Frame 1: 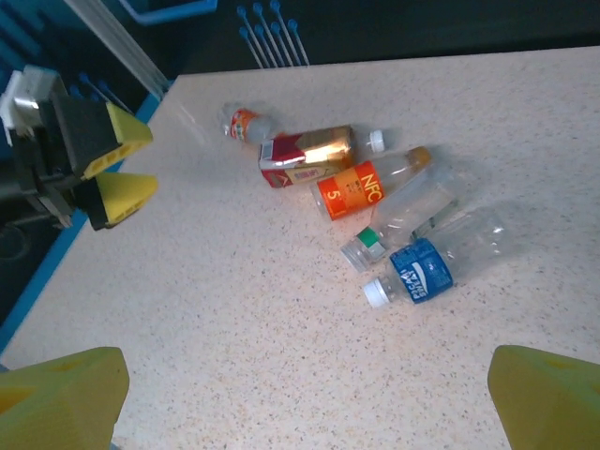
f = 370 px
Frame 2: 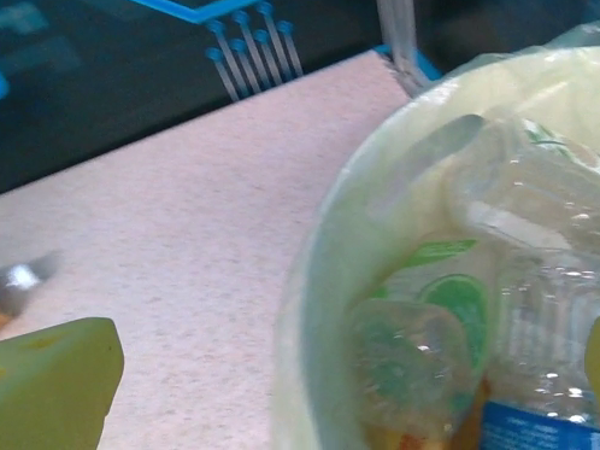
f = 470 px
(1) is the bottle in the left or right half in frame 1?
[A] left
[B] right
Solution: B
